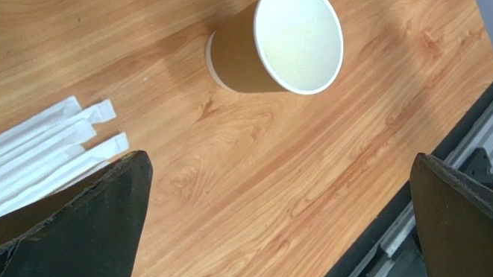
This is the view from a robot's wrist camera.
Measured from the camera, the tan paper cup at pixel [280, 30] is 42.5 cm away.
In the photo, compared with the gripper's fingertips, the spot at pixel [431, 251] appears lower.
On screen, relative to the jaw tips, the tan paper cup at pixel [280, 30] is higher.
